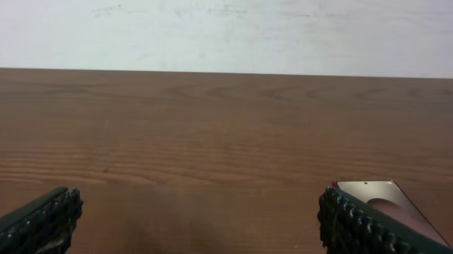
How far is it, along the gripper's heading, from the fingertips to the phone at pixel (385, 197)? [cm]
15.7 centimetres.
The phone at pixel (385, 197): left or right of the hand?
Right.
